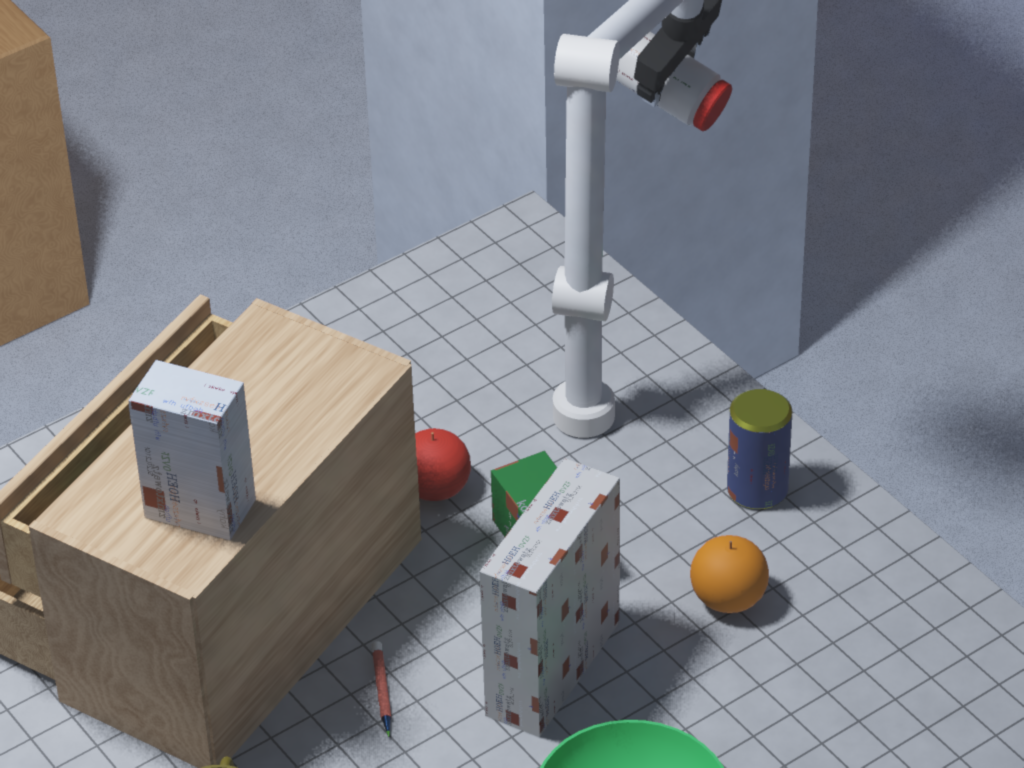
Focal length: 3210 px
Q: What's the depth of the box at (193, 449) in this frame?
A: 299 cm
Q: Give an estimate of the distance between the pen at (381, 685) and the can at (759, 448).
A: 47 cm
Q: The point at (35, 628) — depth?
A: 322 cm
